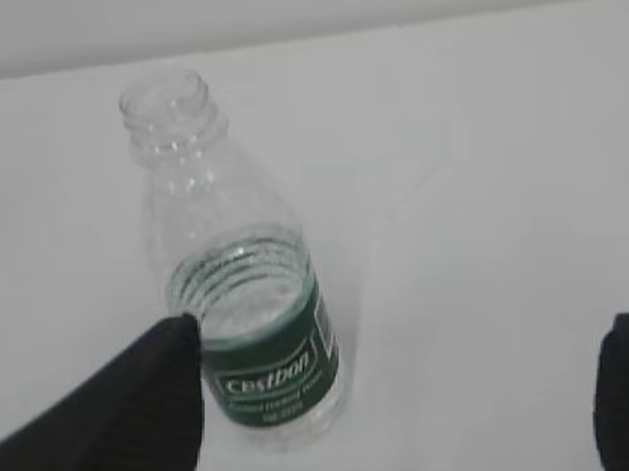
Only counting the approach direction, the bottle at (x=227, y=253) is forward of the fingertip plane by 12.4 centimetres.
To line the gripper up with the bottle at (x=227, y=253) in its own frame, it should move 5.5 centimetres left and 5.4 centimetres down.
